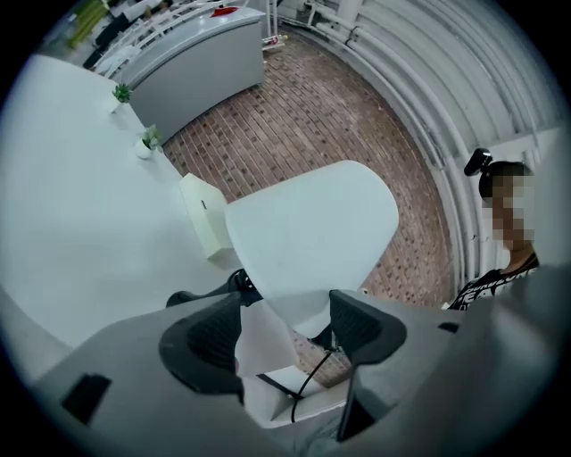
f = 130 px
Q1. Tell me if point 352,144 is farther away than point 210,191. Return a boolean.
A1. True

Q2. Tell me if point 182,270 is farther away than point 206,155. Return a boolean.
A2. False

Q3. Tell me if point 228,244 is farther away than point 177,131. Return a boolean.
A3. False

